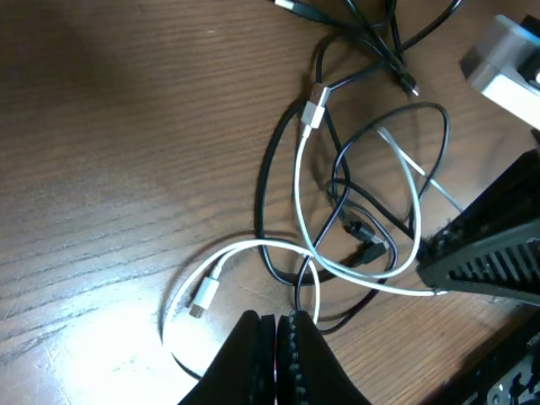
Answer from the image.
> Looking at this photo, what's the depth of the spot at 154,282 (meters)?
Around 0.206 meters.
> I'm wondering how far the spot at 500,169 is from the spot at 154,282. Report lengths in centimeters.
roughly 33.3 centimeters
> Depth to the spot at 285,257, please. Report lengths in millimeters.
Roughly 244 millimeters.
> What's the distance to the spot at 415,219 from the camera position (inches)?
It's roughly 11.0 inches from the lens.
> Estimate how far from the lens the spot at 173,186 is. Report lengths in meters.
It's roughly 0.207 meters from the lens.
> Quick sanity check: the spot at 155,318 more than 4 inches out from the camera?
yes
